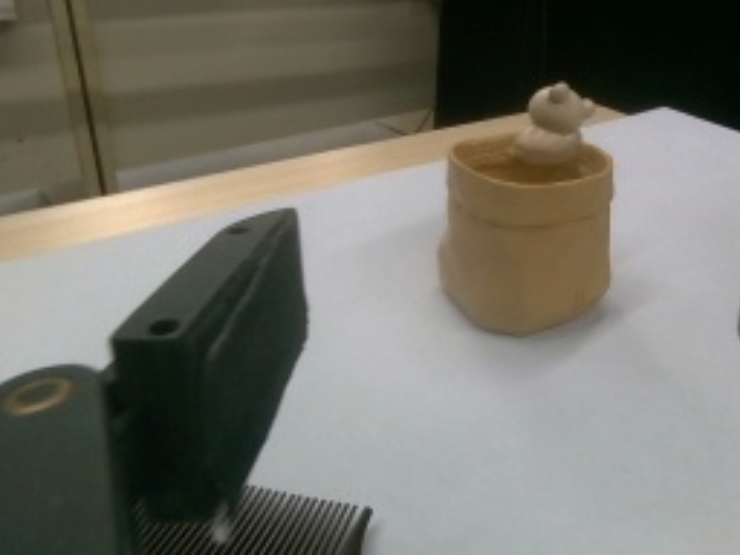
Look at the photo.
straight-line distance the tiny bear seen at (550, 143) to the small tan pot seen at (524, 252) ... 0.061m
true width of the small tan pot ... 0.075m
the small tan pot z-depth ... 0.271m
